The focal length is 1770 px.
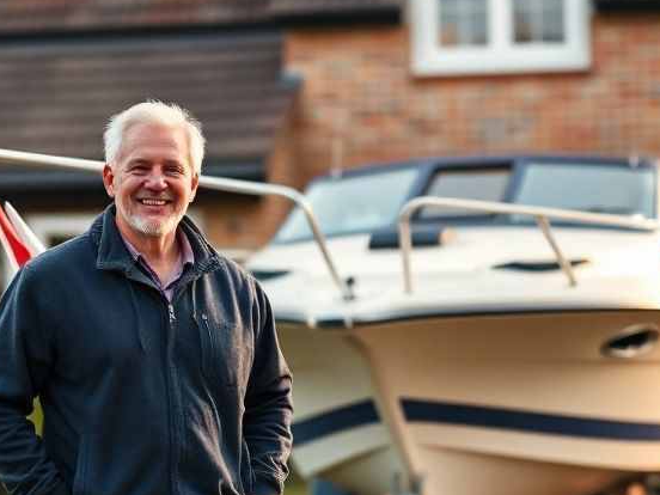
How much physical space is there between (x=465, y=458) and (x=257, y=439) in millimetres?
3878

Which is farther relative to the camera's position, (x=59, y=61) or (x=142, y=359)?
(x=59, y=61)

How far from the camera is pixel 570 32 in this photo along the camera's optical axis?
47.1 feet

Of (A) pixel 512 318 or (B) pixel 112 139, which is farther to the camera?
(A) pixel 512 318

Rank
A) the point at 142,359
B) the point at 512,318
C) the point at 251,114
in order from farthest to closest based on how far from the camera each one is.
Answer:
1. the point at 251,114
2. the point at 512,318
3. the point at 142,359

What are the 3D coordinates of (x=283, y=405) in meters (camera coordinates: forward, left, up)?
(4.17, 0.11, -0.37)

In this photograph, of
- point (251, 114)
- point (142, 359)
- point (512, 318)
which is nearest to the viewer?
point (142, 359)

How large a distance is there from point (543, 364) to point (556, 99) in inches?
271

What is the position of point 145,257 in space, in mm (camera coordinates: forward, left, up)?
(3838, 401, -22)

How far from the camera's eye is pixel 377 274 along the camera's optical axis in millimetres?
7795

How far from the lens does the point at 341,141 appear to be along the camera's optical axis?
14406mm

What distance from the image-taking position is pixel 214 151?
13.4 metres

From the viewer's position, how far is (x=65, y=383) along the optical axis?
12.4ft

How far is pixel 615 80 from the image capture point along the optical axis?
14193 millimetres

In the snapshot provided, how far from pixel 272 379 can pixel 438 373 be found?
359cm

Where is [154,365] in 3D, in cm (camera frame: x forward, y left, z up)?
(373, 37, -25)

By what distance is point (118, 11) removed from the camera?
1547 centimetres

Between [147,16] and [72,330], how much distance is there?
1189 cm

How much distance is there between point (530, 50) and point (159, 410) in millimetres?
10997

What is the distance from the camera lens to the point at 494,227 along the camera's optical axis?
8.62 m

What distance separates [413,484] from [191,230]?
13.5ft

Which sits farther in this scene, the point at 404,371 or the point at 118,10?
the point at 118,10

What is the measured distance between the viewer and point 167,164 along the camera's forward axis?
12.6 feet
